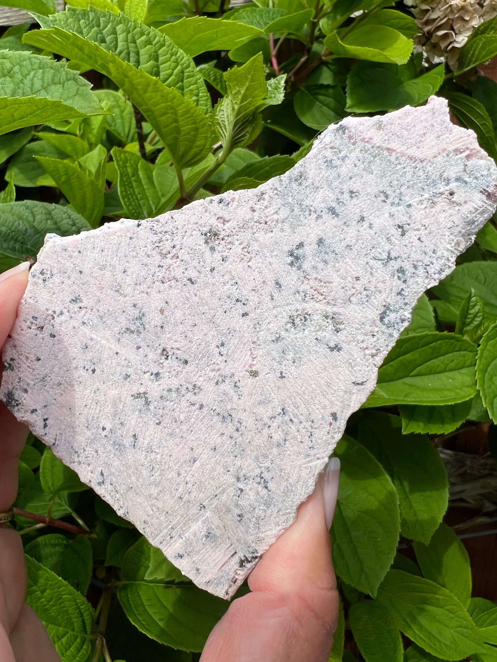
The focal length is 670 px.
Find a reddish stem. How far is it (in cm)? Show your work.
Pixel: (50, 522)
Opposite edges: (14, 510), (87, 533)
Size in pixels = √((87 − 14)² + (533 − 510)²) = 77 px
True size ≈ 2.7 cm
Depth = focal length × true size ÷ size in pixels = 670 × 2.7 ÷ 77 = 23.5 cm
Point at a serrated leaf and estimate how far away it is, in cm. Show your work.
Pixel: (144, 94)
Opposite edges: (55, 27), (210, 146)
Size in pixels = √((210 − 55)² + (146 − 27)²) = 195 px
True size ≈ 5.5 cm
Depth = focal length × true size ÷ size in pixels = 670 × 5.5 ÷ 195 = 18.9 cm
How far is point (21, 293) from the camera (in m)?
0.19
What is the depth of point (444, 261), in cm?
17.8
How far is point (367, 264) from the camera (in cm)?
18.1
